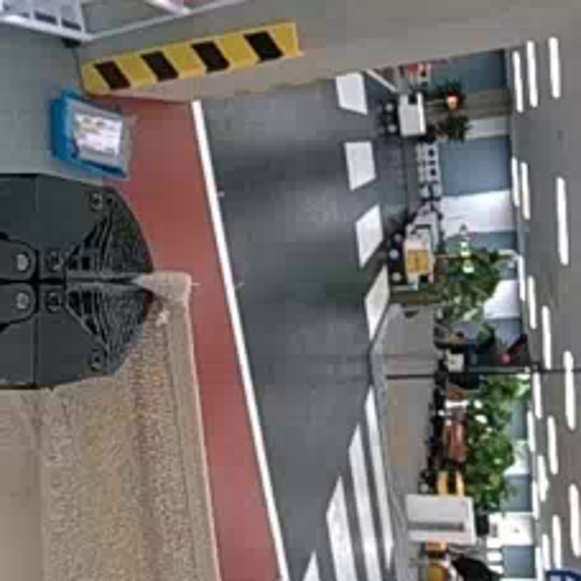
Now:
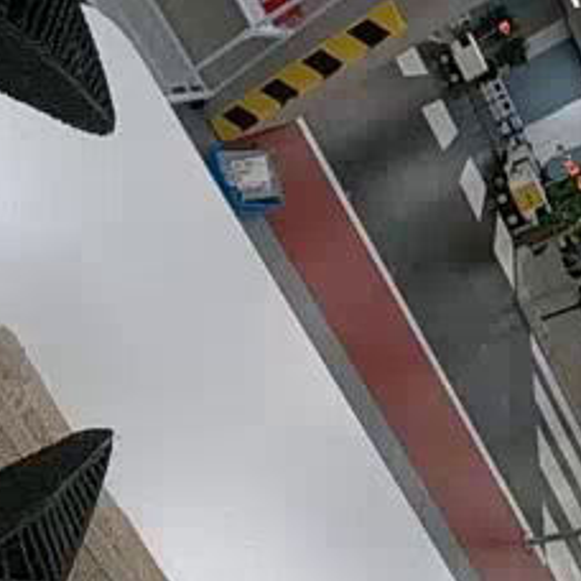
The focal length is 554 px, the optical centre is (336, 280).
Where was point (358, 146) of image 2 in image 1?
[255, 153]
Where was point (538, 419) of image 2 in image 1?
[344, 469]
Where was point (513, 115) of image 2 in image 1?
[436, 183]
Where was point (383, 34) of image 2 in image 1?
[277, 53]
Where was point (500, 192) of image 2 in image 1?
[394, 248]
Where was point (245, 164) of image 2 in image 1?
[96, 123]
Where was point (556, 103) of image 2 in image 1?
[478, 187]
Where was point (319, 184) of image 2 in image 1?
[191, 174]
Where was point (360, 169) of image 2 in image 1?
[247, 176]
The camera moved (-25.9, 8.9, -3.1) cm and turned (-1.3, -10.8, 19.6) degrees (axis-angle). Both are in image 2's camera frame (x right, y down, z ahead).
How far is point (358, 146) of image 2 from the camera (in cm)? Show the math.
Same point in image 1: (255, 153)
Lens distortion: small
Without the rotation = (255, 153) rotated by (1.3, 10.8, -19.6) degrees = (318, 159)
Disparity in x = 318 - 358 = -40 px
Pixels from centre = 318 - 336 = -18 px
Depth = (focal length * move right - pixels from centre * move ahead) / disparity = (554 * (-25.9) - (-18) * (-3.1)) / (-40) = (-14348.6 - 55.8) / (-40) = -14404.4 / (-40) = 360.1 cm
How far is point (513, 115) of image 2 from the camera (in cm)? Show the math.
Same point in image 1: (436, 183)
Lens distortion: small
Without the rotation = (436, 183) rotated by (1.3, 10.8, -19.6) degrees = (504, 117)
Disparity in x = 504 - 513 = -9 px, too small to triangulate
Depth by eye ≈ 1255.9 cm
